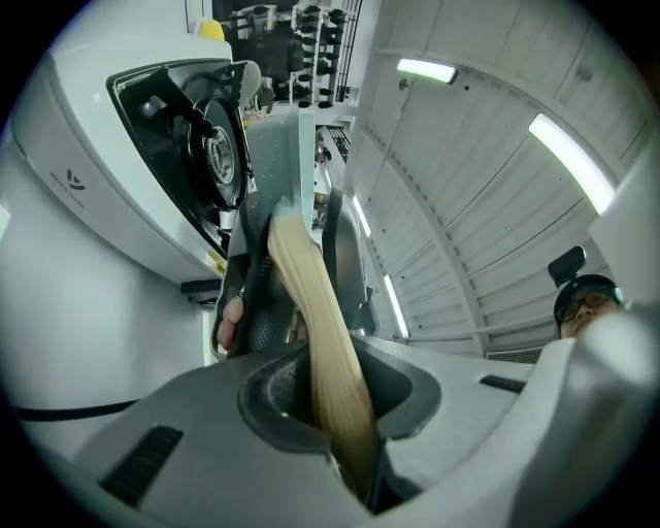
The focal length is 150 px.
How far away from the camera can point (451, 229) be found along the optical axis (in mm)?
1749

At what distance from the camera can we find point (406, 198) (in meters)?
2.462

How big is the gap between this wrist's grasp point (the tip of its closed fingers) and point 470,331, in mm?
2159

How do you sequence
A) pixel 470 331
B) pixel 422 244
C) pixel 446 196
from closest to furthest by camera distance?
1. pixel 470 331
2. pixel 446 196
3. pixel 422 244

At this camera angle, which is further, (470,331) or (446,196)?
(446,196)

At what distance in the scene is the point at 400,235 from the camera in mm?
2862

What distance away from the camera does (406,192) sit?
2215 mm

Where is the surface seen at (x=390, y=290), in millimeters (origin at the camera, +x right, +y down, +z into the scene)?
(1101, 532, 2841)

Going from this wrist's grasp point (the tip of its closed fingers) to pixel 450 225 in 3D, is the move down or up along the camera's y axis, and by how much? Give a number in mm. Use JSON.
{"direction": "up", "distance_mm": 545}

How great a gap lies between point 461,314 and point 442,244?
0.980m

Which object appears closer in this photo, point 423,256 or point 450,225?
point 450,225

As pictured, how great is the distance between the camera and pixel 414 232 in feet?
8.140

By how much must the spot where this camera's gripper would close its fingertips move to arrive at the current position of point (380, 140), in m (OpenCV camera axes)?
(1.002, -2.634, 2.632)

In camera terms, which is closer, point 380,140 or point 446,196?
point 446,196

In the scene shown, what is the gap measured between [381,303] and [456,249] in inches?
98.14

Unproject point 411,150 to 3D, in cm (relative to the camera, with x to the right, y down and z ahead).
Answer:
(128.0, -181.0, 203.2)

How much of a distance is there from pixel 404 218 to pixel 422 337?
2.237 meters

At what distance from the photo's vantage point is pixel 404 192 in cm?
225.3

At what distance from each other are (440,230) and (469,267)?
622 millimetres

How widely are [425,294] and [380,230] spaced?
71.00 inches

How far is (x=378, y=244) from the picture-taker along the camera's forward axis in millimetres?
3733

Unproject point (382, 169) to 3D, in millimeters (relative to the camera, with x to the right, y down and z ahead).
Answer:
(1031, -1927, 2884)

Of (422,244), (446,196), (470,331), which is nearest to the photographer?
(470,331)

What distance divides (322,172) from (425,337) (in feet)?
18.978

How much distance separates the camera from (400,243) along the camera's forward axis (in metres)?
2.901

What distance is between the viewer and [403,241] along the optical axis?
9.205 feet
